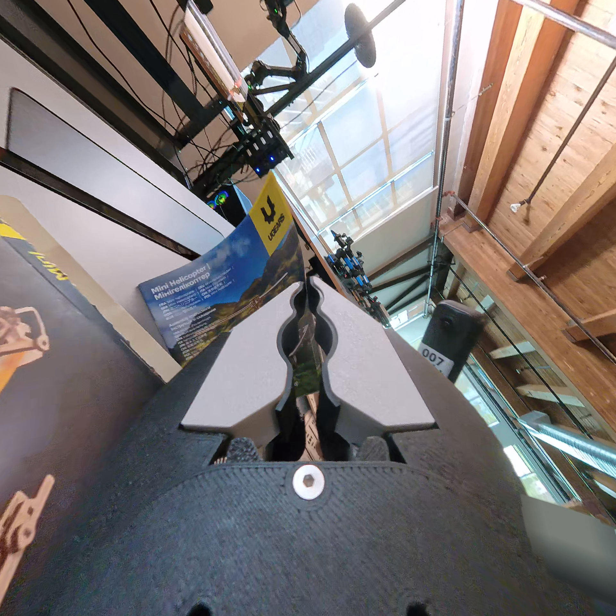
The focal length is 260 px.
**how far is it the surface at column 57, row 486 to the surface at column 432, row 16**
Roughly 11.7 feet

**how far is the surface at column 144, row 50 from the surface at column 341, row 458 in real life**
Roughly 7.0 feet

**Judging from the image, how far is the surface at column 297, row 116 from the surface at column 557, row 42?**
Roughly 7.6 feet

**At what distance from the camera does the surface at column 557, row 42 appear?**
Roughly 7.3 feet

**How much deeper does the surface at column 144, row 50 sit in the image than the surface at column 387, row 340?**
Roughly 4.3 feet

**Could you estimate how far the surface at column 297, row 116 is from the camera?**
Roughly 8.3 feet

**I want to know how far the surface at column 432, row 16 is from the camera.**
Roughly 7.4 feet

